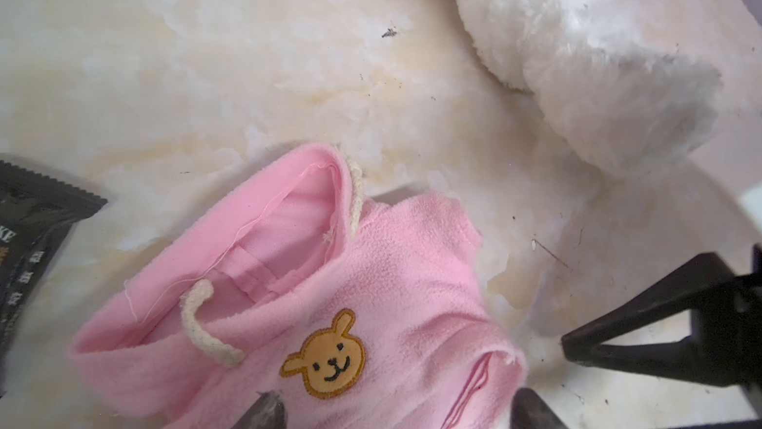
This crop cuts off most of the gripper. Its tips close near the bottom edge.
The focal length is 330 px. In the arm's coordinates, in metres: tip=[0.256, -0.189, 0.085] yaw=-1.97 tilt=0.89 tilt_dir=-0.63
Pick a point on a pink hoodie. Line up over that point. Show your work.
Pink hoodie: at (356, 320)
Where the gripper would land: (352, 395)
Gap right in the image ≈ -0.002 m
Gap up in the image ≈ 0.032 m
Image right, in the arm's axes = (cos(yaw), sin(yaw)) = (cos(-1.97), sin(-1.97)) = (-0.389, -0.921)
Image up, in the arm's axes = (-sin(yaw), cos(yaw)) = (0.921, -0.389)
Move = gap right × image right + gap up × image up = -0.002 × (-0.389, -0.921) + 0.032 × (0.921, -0.389) = (0.030, -0.011) m
Goal = tip + move = (0.256, -0.189) + (0.030, -0.011) = (0.286, -0.200) m
Length of the move = √(0.030² + (-0.011)²) = 0.032 m
Lined up already (within 0.02 m)? 0.032 ≥ 0.02, so no
